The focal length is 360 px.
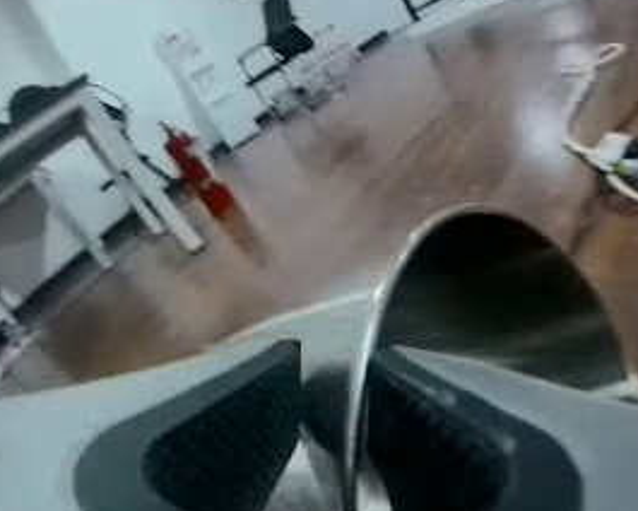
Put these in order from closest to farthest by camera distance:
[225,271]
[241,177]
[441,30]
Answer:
1. [225,271]
2. [241,177]
3. [441,30]

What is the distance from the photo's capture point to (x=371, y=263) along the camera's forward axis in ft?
2.291

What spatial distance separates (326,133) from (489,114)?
919mm

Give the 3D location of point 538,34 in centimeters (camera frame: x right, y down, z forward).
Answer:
(87.5, -82.5, 110.2)

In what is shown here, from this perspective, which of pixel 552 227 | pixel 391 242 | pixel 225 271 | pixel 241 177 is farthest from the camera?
pixel 241 177

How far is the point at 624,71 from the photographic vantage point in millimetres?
618

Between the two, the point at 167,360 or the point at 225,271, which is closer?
the point at 167,360

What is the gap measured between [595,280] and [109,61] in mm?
3155

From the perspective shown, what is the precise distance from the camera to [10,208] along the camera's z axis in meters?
2.225

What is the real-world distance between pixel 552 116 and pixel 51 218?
3090 millimetres

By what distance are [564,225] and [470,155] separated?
352mm

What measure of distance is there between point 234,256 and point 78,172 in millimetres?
2247

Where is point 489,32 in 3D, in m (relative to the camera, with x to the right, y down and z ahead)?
(0.901, -1.118, 1.520)

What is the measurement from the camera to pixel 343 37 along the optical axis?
3438 mm

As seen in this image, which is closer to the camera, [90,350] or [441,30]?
[90,350]

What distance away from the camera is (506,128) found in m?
0.764

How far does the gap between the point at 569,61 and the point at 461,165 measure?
525 millimetres

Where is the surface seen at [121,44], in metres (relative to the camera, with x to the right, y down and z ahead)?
(-1.607, -1.583, 2.345)

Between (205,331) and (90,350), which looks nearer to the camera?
(205,331)

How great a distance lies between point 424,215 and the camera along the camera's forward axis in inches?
28.03

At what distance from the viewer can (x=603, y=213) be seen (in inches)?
17.40

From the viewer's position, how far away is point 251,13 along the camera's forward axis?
306.5 centimetres

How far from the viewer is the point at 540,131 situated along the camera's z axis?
2.218ft
